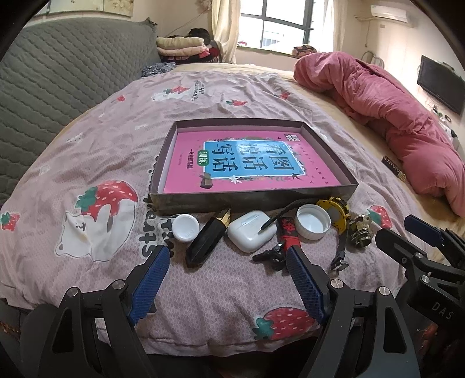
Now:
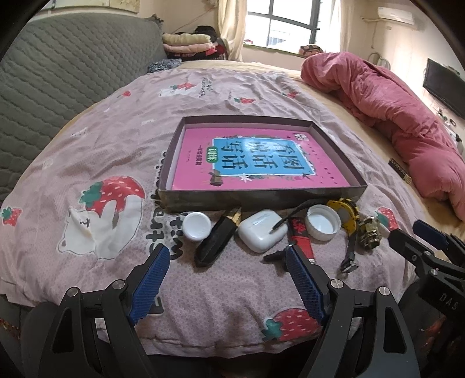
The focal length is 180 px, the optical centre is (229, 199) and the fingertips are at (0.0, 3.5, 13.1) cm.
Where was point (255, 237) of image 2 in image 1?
[244, 237]
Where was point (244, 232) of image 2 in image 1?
[233, 233]
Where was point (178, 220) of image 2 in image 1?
[169, 223]
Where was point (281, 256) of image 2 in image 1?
[270, 256]
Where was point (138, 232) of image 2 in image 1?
[131, 235]
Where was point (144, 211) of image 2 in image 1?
[136, 214]
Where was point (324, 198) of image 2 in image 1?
[314, 198]
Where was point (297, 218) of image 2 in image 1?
[286, 218]
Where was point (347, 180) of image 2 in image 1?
[337, 179]
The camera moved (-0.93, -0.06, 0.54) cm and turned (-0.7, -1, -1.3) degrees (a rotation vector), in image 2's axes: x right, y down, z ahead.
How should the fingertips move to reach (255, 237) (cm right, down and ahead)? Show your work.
In image 1: (244, 237)
Lens distortion: small
Corrected for the turn = (244, 237) rotated by (0.7, 1, 1.3) degrees = (246, 235)
Disparity in x = 246 - 255 = -9 px, too small to triangulate
Depth ~ 19.0 cm
Right of the camera = (x - centre x) * depth / focal length = (255 - 229) * 19.0 / 180 = 2.7 cm
Down from the camera = (y - centre y) * depth / focal length = (237 - 199) * 19.0 / 180 = 4.0 cm
Offset = (right, down, depth) - fingertips = (2.7, 4.0, 19.0) - (0.0, 3.5, 13.1) = (2.7, 0.5, 5.9) cm
If I closed now, would that point be between the fingertips? no
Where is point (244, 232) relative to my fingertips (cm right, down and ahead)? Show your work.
In image 1: (233, 233)
Lens distortion: small
Corrected for the turn = (233, 233) rotated by (0.7, 1, 1.3) degrees = (235, 231)
Disparity in x = 235 - 244 = -9 px, too small to triangulate
Depth ~ 19.5 cm
Right of the camera = (x - centre x) * depth / focal length = (244 - 229) * 19.5 / 180 = 1.6 cm
Down from the camera = (y - centre y) * depth / focal length = (232 - 199) * 19.5 / 180 = 3.6 cm
Offset = (right, down, depth) - fingertips = (1.6, 3.6, 19.5) - (0.0, 3.5, 13.1) = (1.6, 0.1, 6.4) cm
If I closed now, would that point be between the fingertips? no
